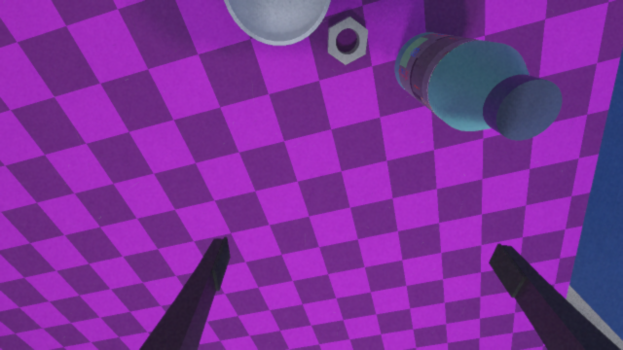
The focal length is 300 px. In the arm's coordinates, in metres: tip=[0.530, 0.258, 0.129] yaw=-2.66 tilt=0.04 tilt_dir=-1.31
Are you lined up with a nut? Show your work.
Nut: pixel (359, 43)
Where the gripper would land: (331, 110)
Offset right in the image ≈ 0.019 m
Offset up in the image ≈ 0.063 m
Image right, in the arm's axes = (cos(yaw), sin(yaw)) = (cos(-2.66), sin(-2.66)) = (-0.886, -0.463)
Image up, in the arm's axes = (-sin(yaw), cos(yaw)) = (0.463, -0.886)
Move = offset right × image right + offset up × image up = 0.019 × (-0.886, -0.463) + 0.063 × (0.463, -0.886) = (0.012, -0.065) m
Target = tip + move = (0.530, 0.258) + (0.012, -0.065) = (0.542, 0.193) m
Length of the move = √(0.012² + (-0.065)²) = 0.066 m
Lined up (within 0.02 m)? 0.066 ≥ 0.02, so no
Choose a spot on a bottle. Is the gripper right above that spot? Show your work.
Bottle: pixel (477, 85)
Where the gripper would land: (331, 110)
Offset right in the image ≈ 0.068 m
Offset up in the image ≈ 0.052 m
Image right, in the arm's axes = (cos(yaw), sin(yaw)) = (cos(-2.66), sin(-2.66)) = (-0.886, -0.463)
Image up, in the arm's axes = (-sin(yaw), cos(yaw)) = (0.463, -0.886)
Move = offset right × image right + offset up × image up = 0.068 × (-0.886, -0.463) + 0.052 × (0.463, -0.886) = (-0.036, -0.078) m
Target = tip + move = (0.530, 0.258) + (-0.036, -0.078) = (0.494, 0.180) m
Length of the move = √((-0.036)² + (-0.078)²) = 0.086 m
Lined up (within 0.02 m)? 0.086 ≥ 0.02, so no
